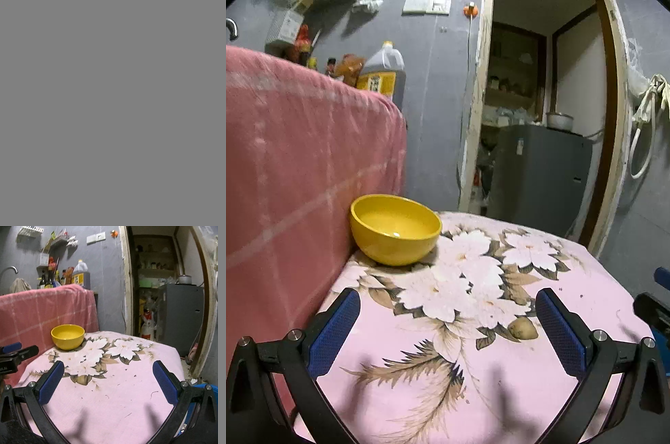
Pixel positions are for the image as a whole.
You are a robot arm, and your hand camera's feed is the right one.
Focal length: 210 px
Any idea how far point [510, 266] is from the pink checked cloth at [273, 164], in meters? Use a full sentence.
Between point [510, 266] and the pink checked cloth at [273, 164], the distance is 0.315 m.
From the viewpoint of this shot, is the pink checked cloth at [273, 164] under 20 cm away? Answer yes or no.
Yes
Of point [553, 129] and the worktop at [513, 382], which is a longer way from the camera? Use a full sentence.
Between point [553, 129] and the worktop at [513, 382], the one lying at greater depth is point [553, 129].
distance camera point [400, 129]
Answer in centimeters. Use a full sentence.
Seen from the camera, point [400, 129] lies at a depth of 44.4 cm.
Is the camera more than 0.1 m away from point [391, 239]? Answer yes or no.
Yes
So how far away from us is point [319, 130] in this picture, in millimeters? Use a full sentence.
The camera sees point [319, 130] at a depth of 154 mm.
